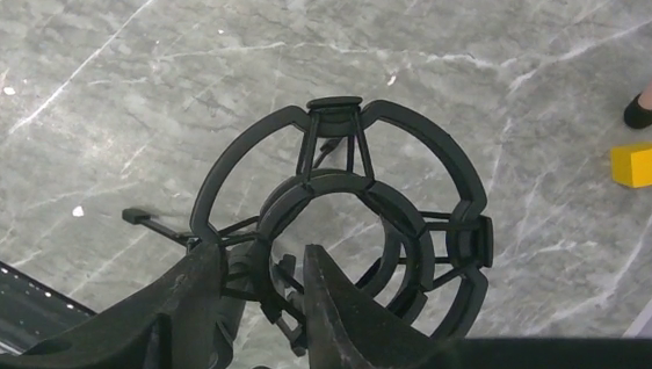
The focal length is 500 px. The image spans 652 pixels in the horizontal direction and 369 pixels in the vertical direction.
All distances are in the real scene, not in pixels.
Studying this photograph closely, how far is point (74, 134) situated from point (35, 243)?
0.099m

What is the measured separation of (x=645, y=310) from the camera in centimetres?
41.4

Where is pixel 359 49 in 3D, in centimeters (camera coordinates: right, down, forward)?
(2.3, -9.8, 36.9)

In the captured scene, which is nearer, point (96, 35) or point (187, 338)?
point (187, 338)

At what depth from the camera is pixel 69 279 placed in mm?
398

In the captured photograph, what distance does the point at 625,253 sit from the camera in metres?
0.404

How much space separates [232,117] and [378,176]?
0.391ft

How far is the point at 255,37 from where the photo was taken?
0.365 meters

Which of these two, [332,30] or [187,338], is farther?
[332,30]

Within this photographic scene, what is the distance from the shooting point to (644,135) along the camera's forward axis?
38.7 centimetres

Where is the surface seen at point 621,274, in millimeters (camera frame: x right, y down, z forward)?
(226, 69, 408)

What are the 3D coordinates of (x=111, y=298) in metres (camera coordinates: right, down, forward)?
(-0.178, 0.095, 0.402)

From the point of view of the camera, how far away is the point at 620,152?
380 mm

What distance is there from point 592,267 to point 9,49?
1.565 feet

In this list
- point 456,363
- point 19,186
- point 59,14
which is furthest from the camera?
point 19,186

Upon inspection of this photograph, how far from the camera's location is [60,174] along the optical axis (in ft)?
1.248

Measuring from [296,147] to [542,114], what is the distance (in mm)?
181

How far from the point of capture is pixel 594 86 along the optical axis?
14.91 inches

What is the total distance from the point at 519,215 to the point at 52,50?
0.375 m

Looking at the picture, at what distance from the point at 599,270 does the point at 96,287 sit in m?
0.399

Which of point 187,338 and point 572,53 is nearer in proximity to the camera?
point 187,338

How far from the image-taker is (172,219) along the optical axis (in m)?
0.390

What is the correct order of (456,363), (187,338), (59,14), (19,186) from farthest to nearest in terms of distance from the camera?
1. (19,186)
2. (59,14)
3. (187,338)
4. (456,363)
